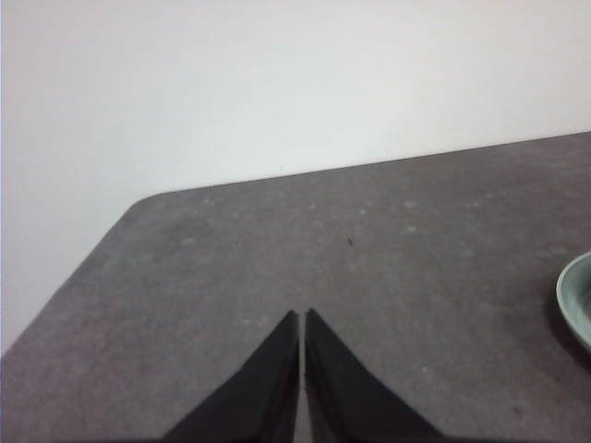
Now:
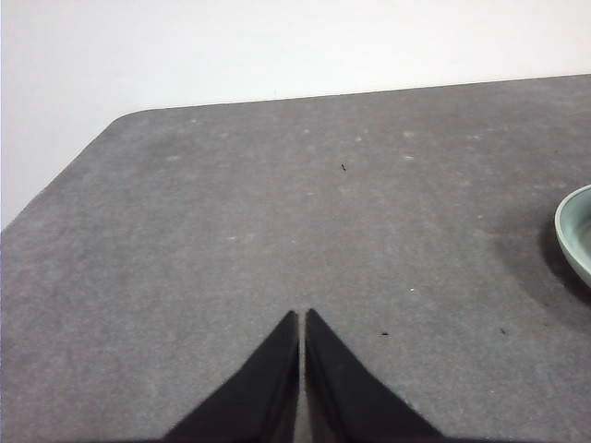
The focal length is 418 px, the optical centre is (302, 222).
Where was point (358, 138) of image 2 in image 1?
[363, 211]
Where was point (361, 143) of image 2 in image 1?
[366, 216]
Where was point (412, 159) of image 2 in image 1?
[415, 230]
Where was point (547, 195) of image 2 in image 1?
[548, 262]
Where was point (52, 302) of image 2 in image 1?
[77, 398]
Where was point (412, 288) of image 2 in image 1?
[424, 368]
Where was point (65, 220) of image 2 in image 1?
[87, 311]
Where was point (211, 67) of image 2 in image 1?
[221, 151]
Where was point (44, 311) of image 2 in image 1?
[70, 408]
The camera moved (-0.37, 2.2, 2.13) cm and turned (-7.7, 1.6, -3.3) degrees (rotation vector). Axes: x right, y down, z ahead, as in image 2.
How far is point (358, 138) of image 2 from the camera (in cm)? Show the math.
In image 1: (363, 211)
Lens distortion: small
Without the rotation = (363, 211) rotated by (7.7, -1.6, 3.3) degrees = (354, 158)
Shift in y = 158 - 138 = 20 px
Pixels from centre = 158 - 222 = -64 px
Depth = (focal length * move down - pixels from centre * move ahead) / shift = (418 * 2.2 - (-64) * 2.13) / 20 = (919.6 - (-136.32)) / 20 = 1055.92 / 20 = 52.8 cm
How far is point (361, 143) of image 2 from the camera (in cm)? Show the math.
In image 1: (366, 216)
Lens distortion: small
Without the rotation = (366, 216) rotated by (7.7, -1.6, 3.3) degrees = (357, 163)
Shift in y = 163 - 143 = 20 px
Pixels from centre = 163 - 222 = -59 px
Depth = (focal length * move down - pixels from centre * move ahead) / shift = (418 * 2.2 - (-59) * 2.13) / 20 = (919.6 - (-125.67)) / 20 = 1045.27 / 20 = 52.3 cm
